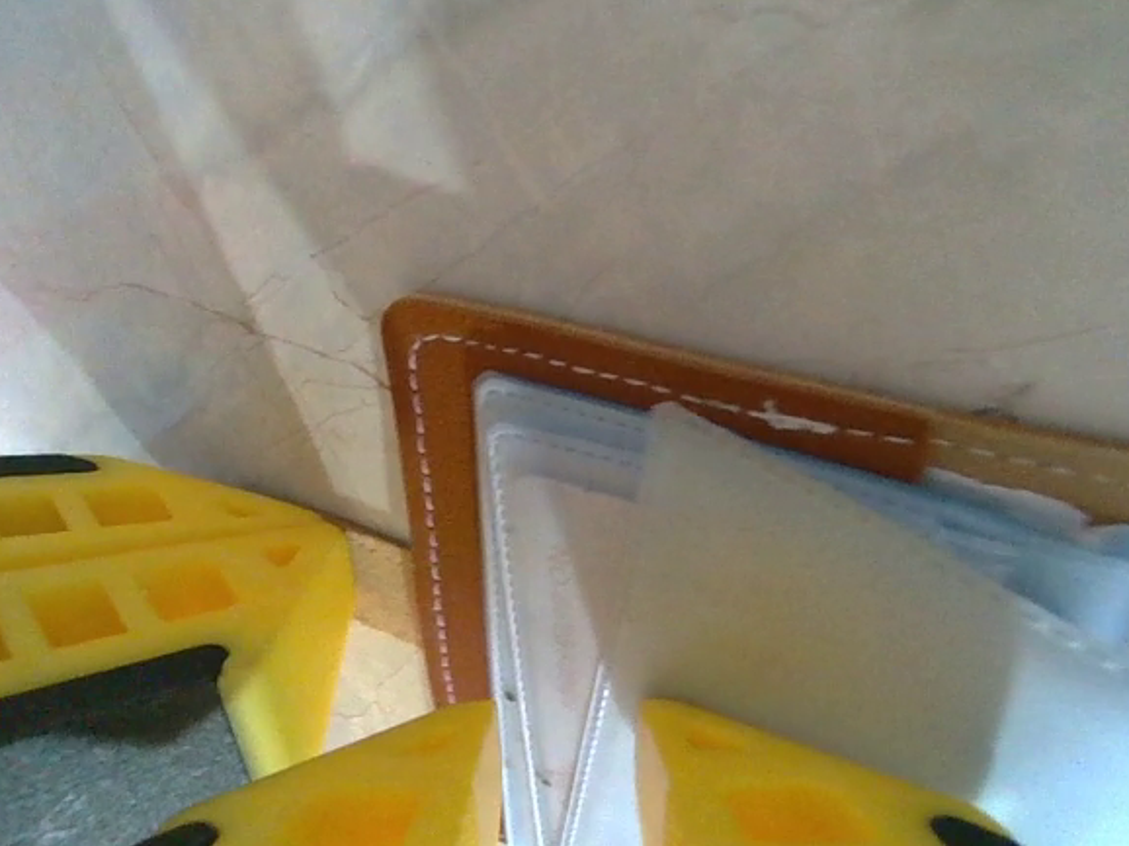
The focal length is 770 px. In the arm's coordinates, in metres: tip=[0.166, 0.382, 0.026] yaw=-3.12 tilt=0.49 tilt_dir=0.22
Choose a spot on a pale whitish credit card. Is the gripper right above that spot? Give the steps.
Pale whitish credit card: at (819, 604)
Spot straight below the gripper: (589, 703)
Offset right in the image ≈ 0.024 m
Offset up in the image ≈ 0.027 m
Image right, in the arm's axes = (cos(yaw), sin(yaw)) = (cos(-3.12), sin(-3.12)) = (-1.000, -0.022)
Image up, in the arm's axes = (-sin(yaw), cos(yaw)) = (0.022, -1.000)
Move = offset right × image right + offset up × image up = 0.024 × (-1.000, -0.022) + 0.027 × (0.022, -1.000) = (-0.023, -0.028) m
Goal = tip + move = (0.166, 0.382) + (-0.023, -0.028) = (0.143, 0.354) m
Length of the move = √((-0.023)² + (-0.028)²) = 0.036 m
Lined up (within 0.02 m)? 0.036 ≥ 0.02, so no
